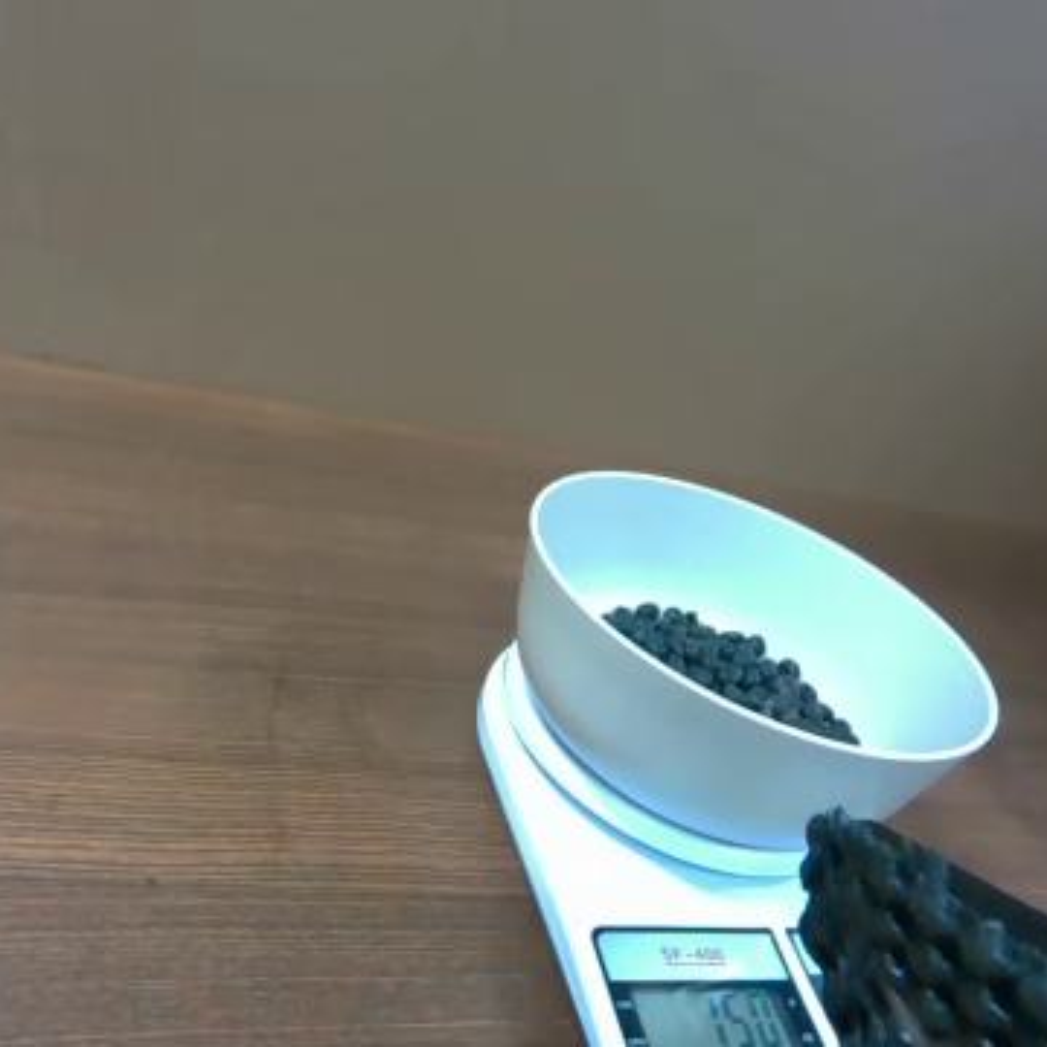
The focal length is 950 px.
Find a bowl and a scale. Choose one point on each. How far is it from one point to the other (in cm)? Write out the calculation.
Bowl: pixel (647, 539), depth ≈ 40.6 cm
Scale: pixel (670, 905), depth ≈ 30.4 cm
Gap across the image ≈ 11.9 cm
Depth gap = 40.6 − 30.4 = 10.2 cm
Distance = √(gap across the image² + depth gap²) = √(11.9² + 10.2²) = 15.7 cm
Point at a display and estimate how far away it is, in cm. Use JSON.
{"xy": [728, 1007], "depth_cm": 27.9}
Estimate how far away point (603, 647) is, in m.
0.288
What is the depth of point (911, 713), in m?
0.350
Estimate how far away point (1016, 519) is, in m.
0.796
